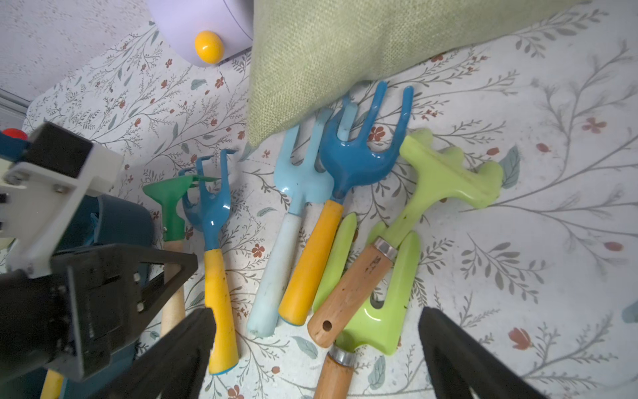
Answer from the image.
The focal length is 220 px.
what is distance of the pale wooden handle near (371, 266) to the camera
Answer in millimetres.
164 mm
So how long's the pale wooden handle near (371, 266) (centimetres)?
7.9 cm
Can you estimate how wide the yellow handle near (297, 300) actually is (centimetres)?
2.3 cm
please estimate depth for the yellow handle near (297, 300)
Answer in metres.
0.187 m
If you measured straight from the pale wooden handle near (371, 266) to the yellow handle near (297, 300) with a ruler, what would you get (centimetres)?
6.9 cm
